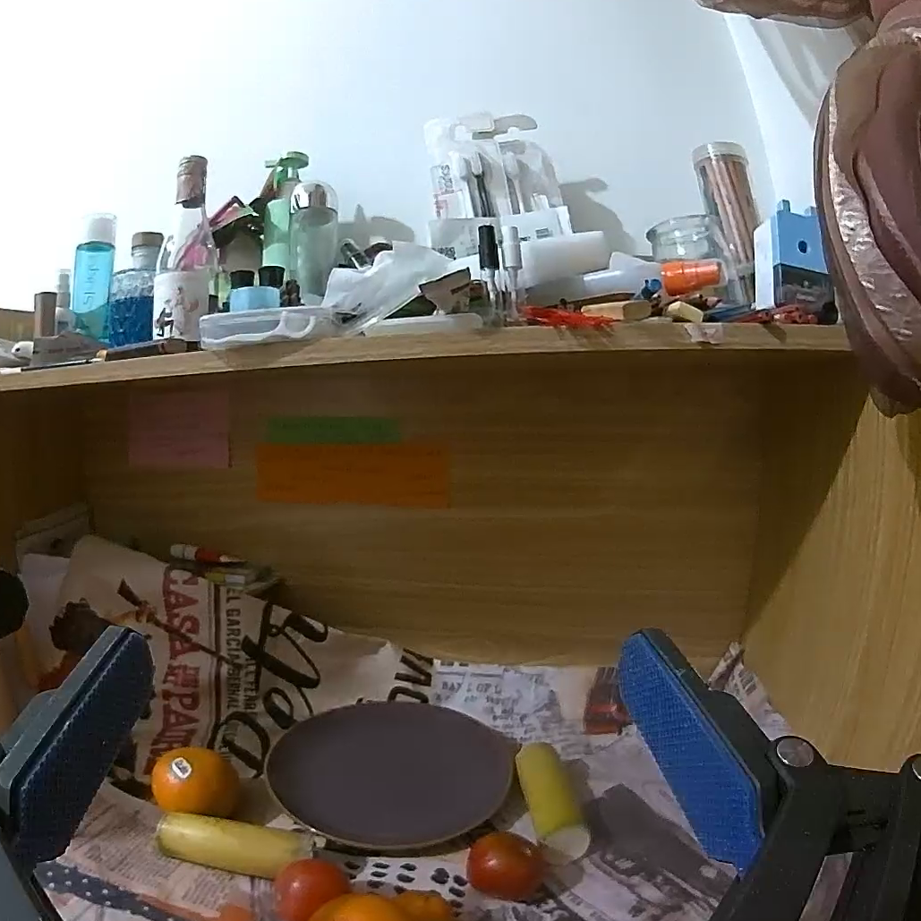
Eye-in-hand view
is the sticker at [293, 474] thinner than 10 centimetres across
[A] Yes [B] No
[A] Yes
Which lies at the greater depth: the dark round plate at [382, 778] or the sticker at [293, 474]?
[A] the sticker [B] the dark round plate
[A] the sticker
Give me the direct distance from the red tomato at [507, 866] to the dark round plate at [382, 778].
[A] 25.5 centimetres [B] 15.7 centimetres
[B] 15.7 centimetres
